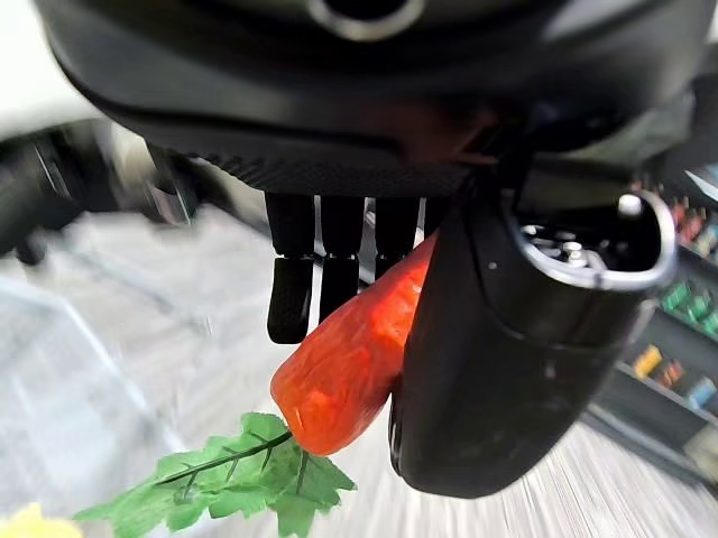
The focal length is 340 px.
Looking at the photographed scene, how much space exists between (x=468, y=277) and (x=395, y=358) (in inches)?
1.80

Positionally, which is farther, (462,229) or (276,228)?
(276,228)

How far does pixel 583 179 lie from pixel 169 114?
0.07 meters

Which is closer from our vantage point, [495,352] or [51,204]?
[495,352]

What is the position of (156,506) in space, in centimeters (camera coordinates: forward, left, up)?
(12.5, 8.0, -8.1)

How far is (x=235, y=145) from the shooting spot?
6.2 centimetres

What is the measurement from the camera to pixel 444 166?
0.06 m

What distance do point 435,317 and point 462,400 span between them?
1.8cm

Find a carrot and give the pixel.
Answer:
(353, 353)

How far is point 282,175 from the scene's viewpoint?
0.08m

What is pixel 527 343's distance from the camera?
0.198 ft

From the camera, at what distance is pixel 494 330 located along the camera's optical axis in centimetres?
6.3

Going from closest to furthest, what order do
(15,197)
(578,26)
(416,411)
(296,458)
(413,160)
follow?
(578,26) → (413,160) → (416,411) → (296,458) → (15,197)

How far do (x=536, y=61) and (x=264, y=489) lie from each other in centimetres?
15.3

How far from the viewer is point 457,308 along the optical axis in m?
0.07

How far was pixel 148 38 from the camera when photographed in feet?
0.14

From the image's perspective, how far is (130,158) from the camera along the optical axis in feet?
0.74

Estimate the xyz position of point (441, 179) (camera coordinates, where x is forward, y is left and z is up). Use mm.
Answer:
(71, -14, 22)
